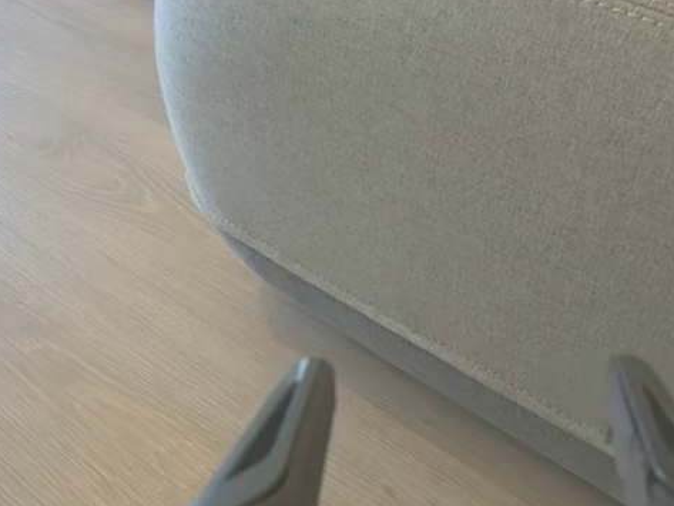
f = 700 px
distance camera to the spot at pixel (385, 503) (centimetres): 48
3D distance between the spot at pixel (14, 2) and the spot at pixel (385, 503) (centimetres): 97
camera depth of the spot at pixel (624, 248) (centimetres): 29
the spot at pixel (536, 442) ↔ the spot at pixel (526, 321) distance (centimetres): 12
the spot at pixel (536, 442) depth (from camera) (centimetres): 43
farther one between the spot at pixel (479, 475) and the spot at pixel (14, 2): spot at pixel (14, 2)
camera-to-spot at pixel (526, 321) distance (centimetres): 36
